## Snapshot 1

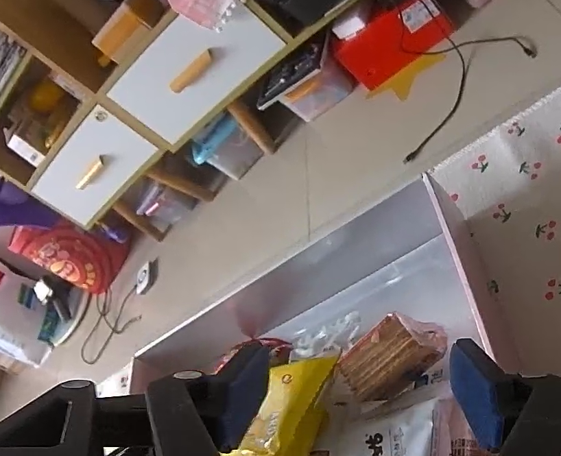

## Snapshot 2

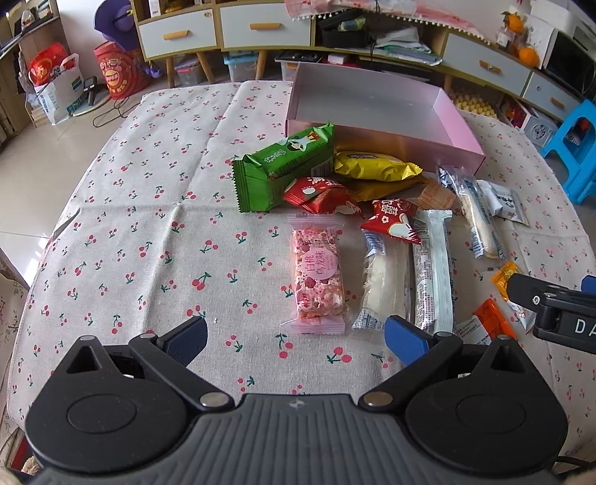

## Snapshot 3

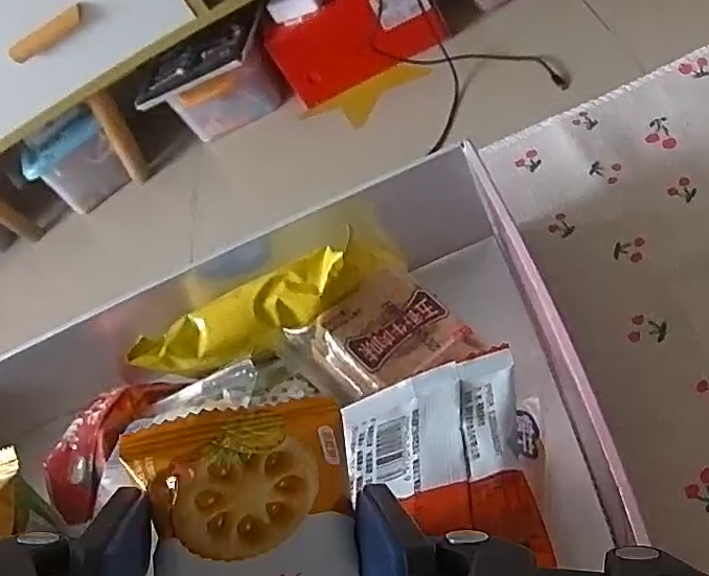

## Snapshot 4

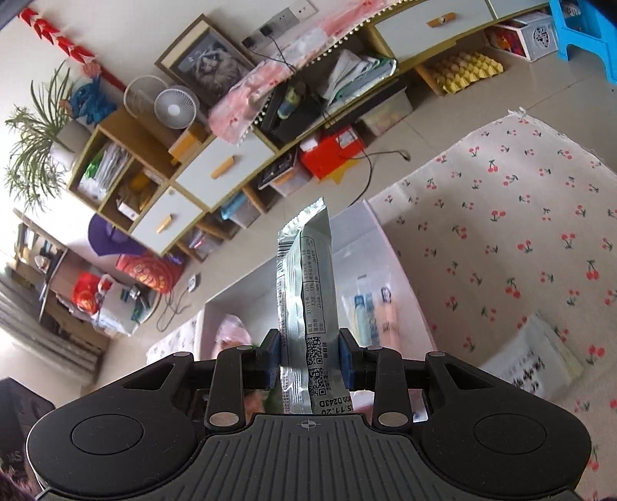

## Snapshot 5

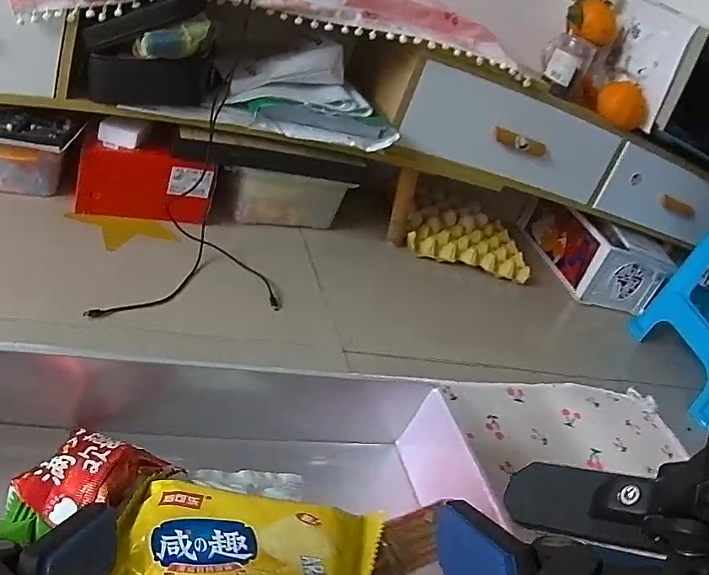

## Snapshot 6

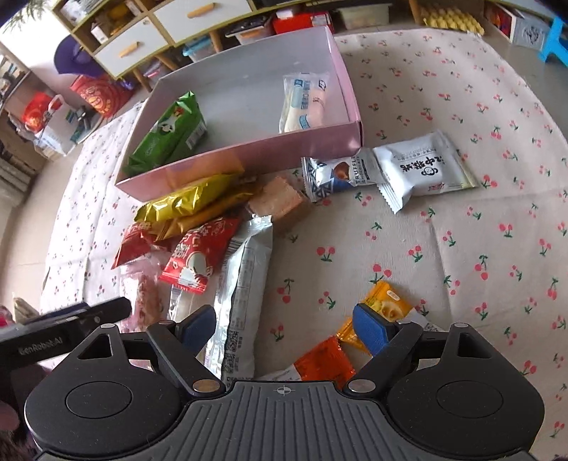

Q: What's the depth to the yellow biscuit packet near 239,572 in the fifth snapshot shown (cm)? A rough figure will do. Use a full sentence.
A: The estimated depth of the yellow biscuit packet near 239,572 in the fifth snapshot shown from the camera is 17 cm.
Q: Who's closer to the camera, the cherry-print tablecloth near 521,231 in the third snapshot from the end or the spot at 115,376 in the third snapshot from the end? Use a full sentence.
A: Of the cherry-print tablecloth near 521,231 in the third snapshot from the end and the spot at 115,376 in the third snapshot from the end, the shallower in depth is the cherry-print tablecloth near 521,231 in the third snapshot from the end.
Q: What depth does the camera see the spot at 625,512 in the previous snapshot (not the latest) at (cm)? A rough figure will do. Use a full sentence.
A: By my estimate, the spot at 625,512 in the previous snapshot (not the latest) is 13 cm from the camera.
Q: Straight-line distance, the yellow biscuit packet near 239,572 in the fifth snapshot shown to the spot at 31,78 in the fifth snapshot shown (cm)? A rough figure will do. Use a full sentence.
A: Taking depth into account, the yellow biscuit packet near 239,572 in the fifth snapshot shown and the spot at 31,78 in the fifth snapshot shown are 87 cm apart.
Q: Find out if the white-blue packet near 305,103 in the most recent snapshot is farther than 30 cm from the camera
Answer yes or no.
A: No
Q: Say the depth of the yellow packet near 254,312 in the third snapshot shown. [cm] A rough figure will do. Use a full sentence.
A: Along the camera's viewing axis, the yellow packet near 254,312 in the third snapshot shown is 24 cm out.
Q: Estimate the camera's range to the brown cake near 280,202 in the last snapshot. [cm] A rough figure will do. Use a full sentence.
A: The brown cake near 280,202 in the last snapshot has a depth from the camera of 20 cm.
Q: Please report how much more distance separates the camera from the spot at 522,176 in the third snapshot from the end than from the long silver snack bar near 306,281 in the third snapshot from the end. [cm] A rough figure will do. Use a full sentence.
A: The extra depth of the spot at 522,176 in the third snapshot from the end over the long silver snack bar near 306,281 in the third snapshot from the end is 9 cm.
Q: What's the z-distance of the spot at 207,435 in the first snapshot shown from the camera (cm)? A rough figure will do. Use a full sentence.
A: From where the picture was taken, the spot at 207,435 in the first snapshot shown is about 8 cm away.
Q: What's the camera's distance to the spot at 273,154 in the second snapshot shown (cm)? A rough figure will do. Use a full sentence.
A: The picture puts the spot at 273,154 in the second snapshot shown at a depth of 24 cm.
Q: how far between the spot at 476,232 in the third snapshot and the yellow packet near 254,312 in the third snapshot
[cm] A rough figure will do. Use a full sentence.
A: Taking depth into account, the spot at 476,232 in the third snapshot and the yellow packet near 254,312 in the third snapshot are 9 cm apart.
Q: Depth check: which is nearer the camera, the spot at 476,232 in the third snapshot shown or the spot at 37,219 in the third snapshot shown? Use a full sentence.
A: Of the spot at 476,232 in the third snapshot shown and the spot at 37,219 in the third snapshot shown, the one in front from the camera's view is the spot at 476,232 in the third snapshot shown.
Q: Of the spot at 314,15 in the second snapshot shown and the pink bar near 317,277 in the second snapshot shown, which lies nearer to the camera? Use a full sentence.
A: Weighing the spot at 314,15 in the second snapshot shown against the pink bar near 317,277 in the second snapshot shown for camera distance, the nearer is the pink bar near 317,277 in the second snapshot shown.
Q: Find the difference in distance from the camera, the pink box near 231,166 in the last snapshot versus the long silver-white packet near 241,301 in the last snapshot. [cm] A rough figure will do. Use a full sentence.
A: From the viewpoint, the pink box near 231,166 in the last snapshot is farther than the long silver-white packet near 241,301 in the last snapshot by approximately 5 cm.
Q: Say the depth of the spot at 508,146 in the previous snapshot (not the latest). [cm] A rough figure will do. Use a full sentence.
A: The range from the camera to the spot at 508,146 in the previous snapshot (not the latest) is 111 cm.
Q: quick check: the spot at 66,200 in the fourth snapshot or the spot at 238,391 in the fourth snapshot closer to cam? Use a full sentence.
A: Between the spot at 238,391 in the fourth snapshot and the spot at 66,200 in the fourth snapshot, the nearer to the camera turns out to be the spot at 238,391 in the fourth snapshot.
